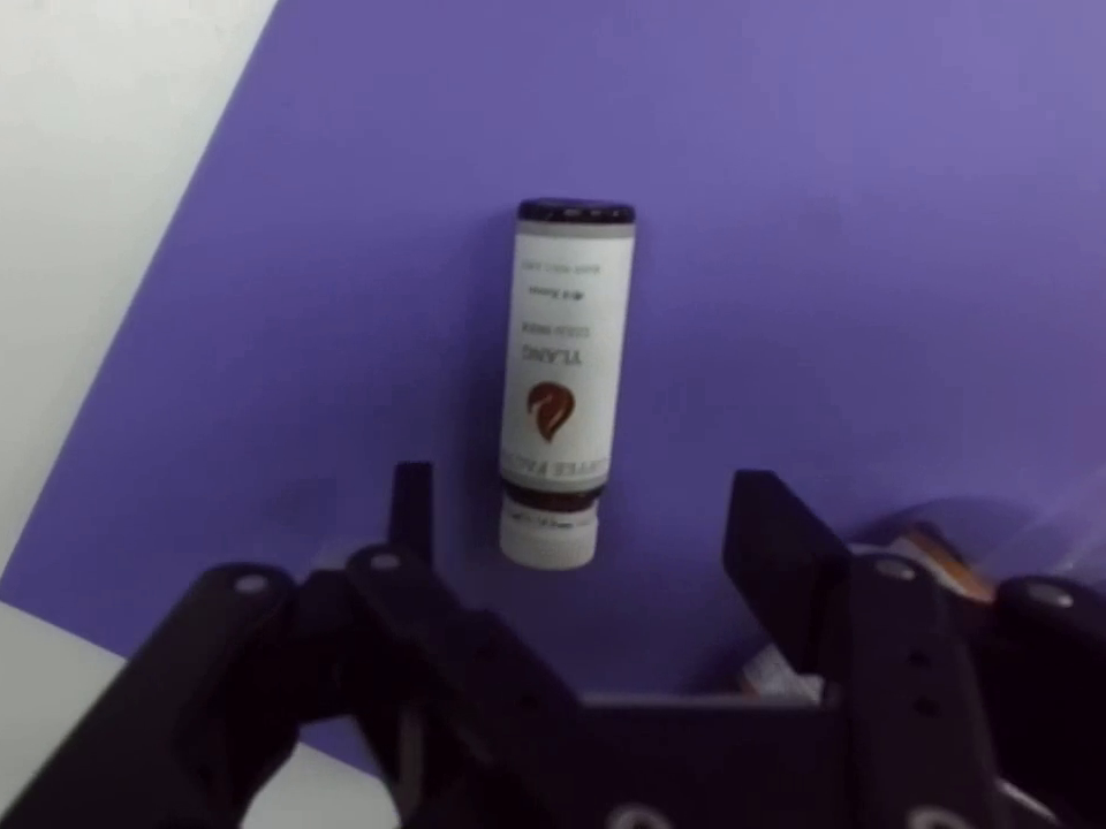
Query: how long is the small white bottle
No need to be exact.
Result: 8 cm
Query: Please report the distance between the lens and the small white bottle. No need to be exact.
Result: 17 cm
